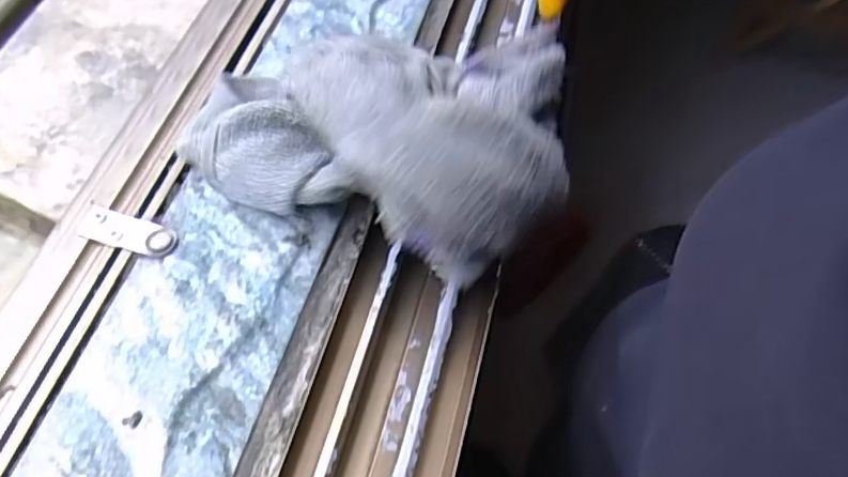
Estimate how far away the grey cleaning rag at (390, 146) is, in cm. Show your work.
Endpoints: (180, 156), (561, 144)
Actual span ≈ 19.4 cm
Apparent span = √((561 − 180)² + (156 − 144)²) = 381 px
Focal length ≈ 630 px
Distance = focal length × actual span ÷ apparent span = 630 × 19.4 ÷ 381 = 32.1 cm
